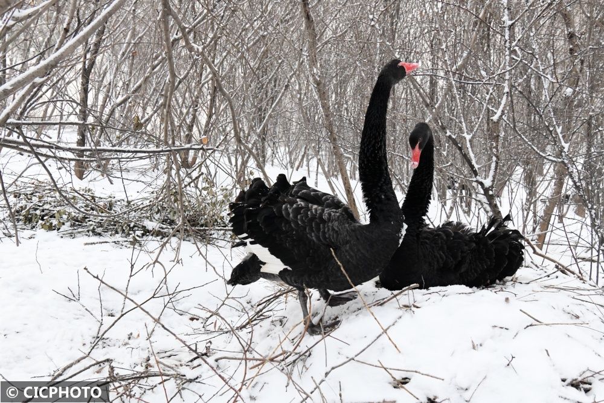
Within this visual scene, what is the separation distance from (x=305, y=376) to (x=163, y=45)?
4.04m

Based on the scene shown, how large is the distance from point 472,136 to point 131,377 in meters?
3.71

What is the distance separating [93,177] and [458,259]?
7.27 meters

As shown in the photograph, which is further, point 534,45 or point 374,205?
point 534,45

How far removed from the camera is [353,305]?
11.1ft

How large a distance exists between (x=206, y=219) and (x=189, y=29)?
12.1ft

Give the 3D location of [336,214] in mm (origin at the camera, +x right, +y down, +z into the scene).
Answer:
(242, 94, 3291)

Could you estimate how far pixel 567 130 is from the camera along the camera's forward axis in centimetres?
550

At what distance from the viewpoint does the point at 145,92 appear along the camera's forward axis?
8070 mm

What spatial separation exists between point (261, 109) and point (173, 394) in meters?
6.31

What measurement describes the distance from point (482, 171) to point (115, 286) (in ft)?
17.1

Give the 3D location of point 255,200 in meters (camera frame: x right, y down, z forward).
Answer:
(-0.34, -0.01, 3.44)

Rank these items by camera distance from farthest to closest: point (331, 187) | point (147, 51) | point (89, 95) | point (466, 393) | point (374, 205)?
point (89, 95) → point (147, 51) → point (331, 187) → point (374, 205) → point (466, 393)

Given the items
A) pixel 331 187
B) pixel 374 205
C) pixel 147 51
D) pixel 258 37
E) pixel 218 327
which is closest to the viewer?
pixel 374 205

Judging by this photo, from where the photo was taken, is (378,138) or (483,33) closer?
(378,138)

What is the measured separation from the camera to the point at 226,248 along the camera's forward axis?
6598 millimetres

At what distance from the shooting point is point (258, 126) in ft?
27.1

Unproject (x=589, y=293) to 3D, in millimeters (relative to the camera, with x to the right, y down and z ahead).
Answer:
(2078, 663, 3348)

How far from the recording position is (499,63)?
5.63 meters

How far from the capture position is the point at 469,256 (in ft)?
11.7

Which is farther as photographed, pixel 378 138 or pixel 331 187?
pixel 331 187

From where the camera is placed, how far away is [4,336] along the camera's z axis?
378 cm

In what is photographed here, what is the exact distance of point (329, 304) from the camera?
11.2 feet
